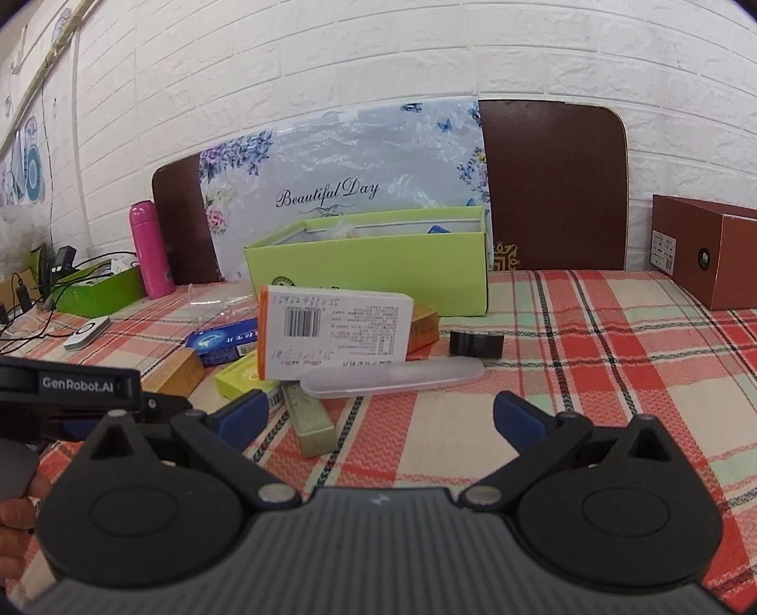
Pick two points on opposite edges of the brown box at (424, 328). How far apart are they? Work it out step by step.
Physical size ≈ 3.7 cm
Edge pixels: (422, 347), (428, 306)
Size in the image = √((428 - 422)² + (347 - 306)²) = 41 px
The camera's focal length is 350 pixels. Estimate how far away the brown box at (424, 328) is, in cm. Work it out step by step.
Depth = focal length · physical size / size in the image = 350 · 3.7 / 41 = 31.6 cm
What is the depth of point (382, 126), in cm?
44.8
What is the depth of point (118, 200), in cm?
66.2
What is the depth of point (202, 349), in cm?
32.6
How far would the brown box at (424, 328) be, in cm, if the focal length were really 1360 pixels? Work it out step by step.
Depth = focal length · physical size / size in the image = 1360 · 3.7 / 41 = 122.7 cm
